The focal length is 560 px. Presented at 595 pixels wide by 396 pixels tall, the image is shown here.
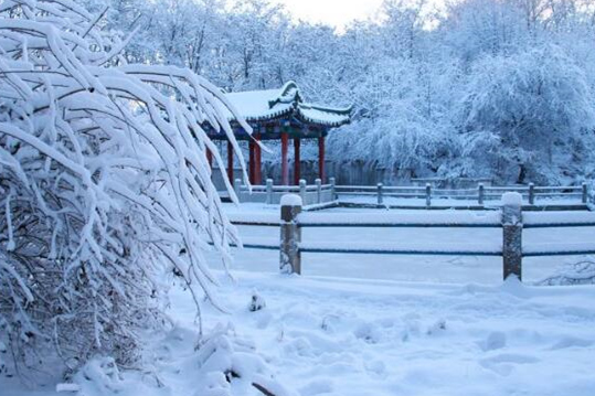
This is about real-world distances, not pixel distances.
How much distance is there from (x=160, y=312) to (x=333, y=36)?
3550cm

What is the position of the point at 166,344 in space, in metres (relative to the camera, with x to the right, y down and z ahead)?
(-0.77, 0.86, 3.27)

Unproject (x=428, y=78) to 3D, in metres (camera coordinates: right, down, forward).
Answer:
(6.69, -6.07, 28.30)

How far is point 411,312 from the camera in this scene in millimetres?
4259

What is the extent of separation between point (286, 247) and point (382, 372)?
2.79 m

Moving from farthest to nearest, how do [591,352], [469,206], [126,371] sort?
[469,206]
[591,352]
[126,371]

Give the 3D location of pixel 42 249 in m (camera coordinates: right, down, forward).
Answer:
(-1.17, 0.24, 2.55)

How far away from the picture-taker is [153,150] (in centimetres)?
271

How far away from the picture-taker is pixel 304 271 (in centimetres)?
783

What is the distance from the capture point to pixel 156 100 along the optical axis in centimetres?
257

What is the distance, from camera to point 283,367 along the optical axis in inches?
122

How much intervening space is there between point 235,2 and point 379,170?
19.7 meters

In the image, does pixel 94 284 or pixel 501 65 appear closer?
pixel 94 284

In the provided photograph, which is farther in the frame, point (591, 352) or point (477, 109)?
point (477, 109)

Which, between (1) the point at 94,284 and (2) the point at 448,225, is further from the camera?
(2) the point at 448,225

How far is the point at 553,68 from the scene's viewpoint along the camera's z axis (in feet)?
76.6

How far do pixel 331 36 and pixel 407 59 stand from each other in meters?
7.51

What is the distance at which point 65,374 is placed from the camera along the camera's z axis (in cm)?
260

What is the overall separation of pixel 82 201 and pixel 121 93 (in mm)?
514

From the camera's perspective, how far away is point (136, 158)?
2.47 metres

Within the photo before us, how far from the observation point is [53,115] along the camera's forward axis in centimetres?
221

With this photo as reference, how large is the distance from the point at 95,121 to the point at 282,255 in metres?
3.50

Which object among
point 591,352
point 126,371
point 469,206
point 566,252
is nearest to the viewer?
point 126,371
